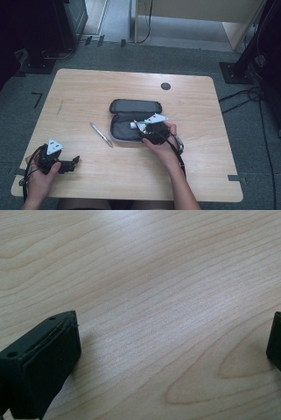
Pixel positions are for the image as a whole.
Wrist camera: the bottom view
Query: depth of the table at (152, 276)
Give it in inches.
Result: 4.4 in from the camera.
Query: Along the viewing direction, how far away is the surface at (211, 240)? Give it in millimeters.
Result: I'd estimate 121 mm.
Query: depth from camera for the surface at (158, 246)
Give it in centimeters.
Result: Depth: 12.2 cm.
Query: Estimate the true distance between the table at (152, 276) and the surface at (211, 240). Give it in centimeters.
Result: roughly 4.8 cm
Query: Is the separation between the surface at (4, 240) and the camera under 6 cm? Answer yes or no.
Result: No
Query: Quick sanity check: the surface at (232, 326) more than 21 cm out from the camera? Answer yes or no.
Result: No
